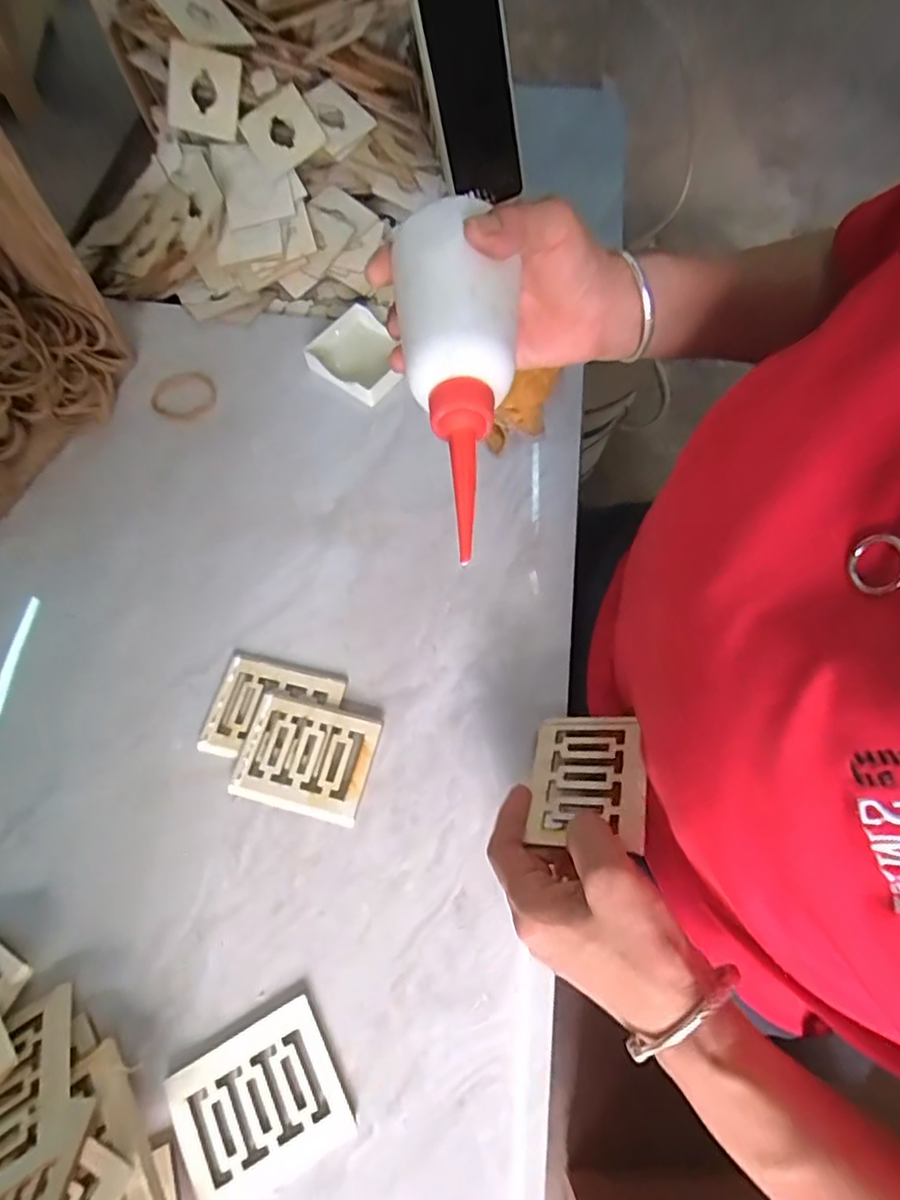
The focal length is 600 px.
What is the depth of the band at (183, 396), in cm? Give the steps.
Opposite edges: (151, 396), (217, 396)
Real size ≈ 5.6 cm
Apparent size = 217 - 151 = 66 px
Depth = focal length * real size / apparent size = 600 * 5.6 / 66 = 50.9 cm
